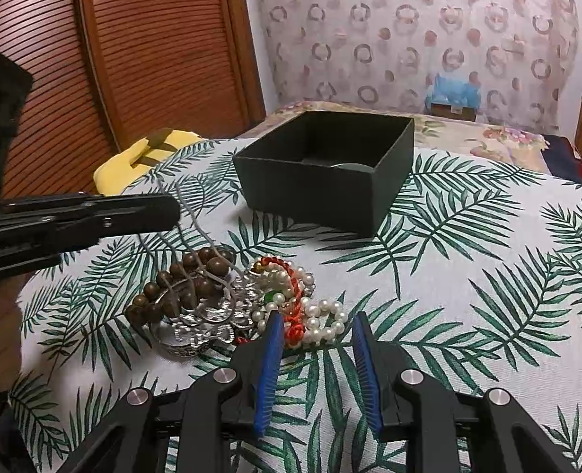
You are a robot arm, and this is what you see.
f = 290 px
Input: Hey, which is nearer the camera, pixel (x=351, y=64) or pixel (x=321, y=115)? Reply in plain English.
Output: Closer: pixel (x=321, y=115)
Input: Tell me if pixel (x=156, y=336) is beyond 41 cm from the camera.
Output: no
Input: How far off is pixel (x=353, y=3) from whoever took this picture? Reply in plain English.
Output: It's 150.7 cm away.
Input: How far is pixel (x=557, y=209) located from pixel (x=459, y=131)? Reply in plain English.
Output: Estimated: 105.5 cm.
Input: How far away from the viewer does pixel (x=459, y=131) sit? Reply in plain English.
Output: 104.4 cm from the camera.
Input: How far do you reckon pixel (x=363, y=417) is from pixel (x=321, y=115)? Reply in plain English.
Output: Estimated: 29.3 cm.
